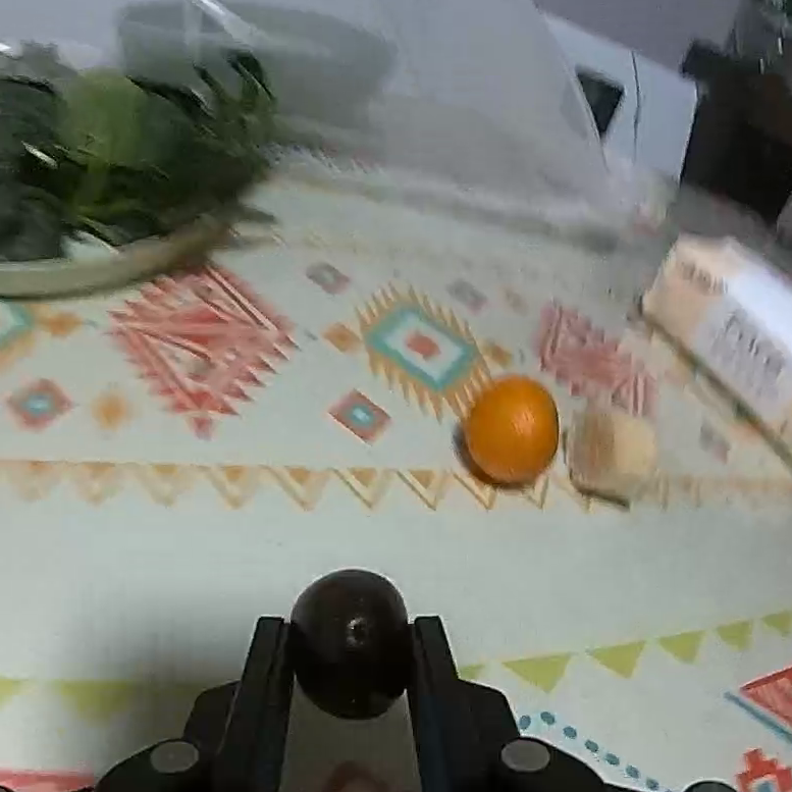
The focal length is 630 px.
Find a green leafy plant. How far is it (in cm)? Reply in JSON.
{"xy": [11, 165], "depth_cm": 19.4}
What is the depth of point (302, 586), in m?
0.172
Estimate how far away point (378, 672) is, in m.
0.111
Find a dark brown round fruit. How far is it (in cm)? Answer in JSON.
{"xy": [352, 635], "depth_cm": 11.1}
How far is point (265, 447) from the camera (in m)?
0.202
